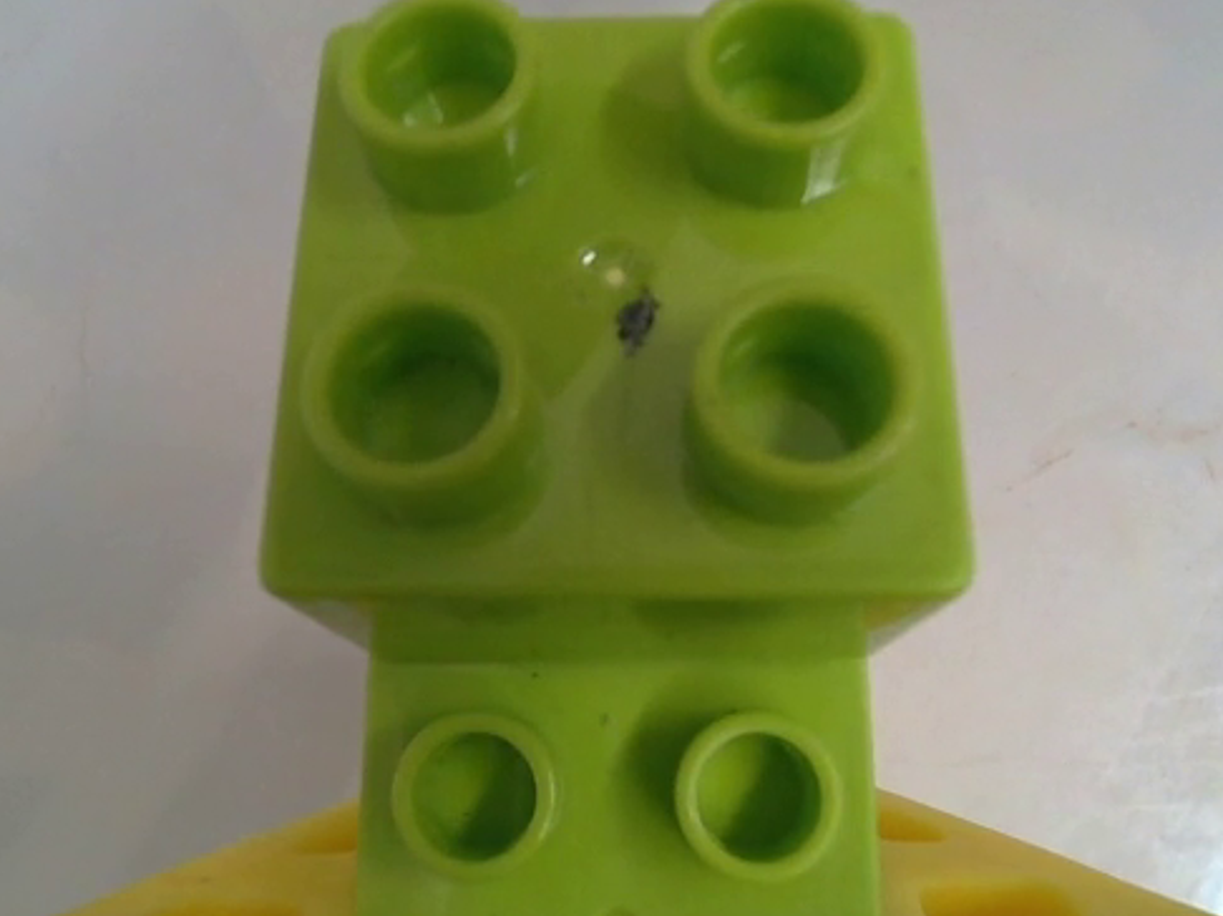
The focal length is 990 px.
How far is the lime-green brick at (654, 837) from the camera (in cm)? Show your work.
Physical size ≈ 2.9 cm
Opposite edges: (361, 837), (874, 837)
Size in the image = 874 - 361 = 513 px
Depth = focal length · physical size / size in the image = 990 · 2.9 / 513 = 5.6 cm
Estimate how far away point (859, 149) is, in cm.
5.3
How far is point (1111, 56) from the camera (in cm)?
19.5
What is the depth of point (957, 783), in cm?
15.8
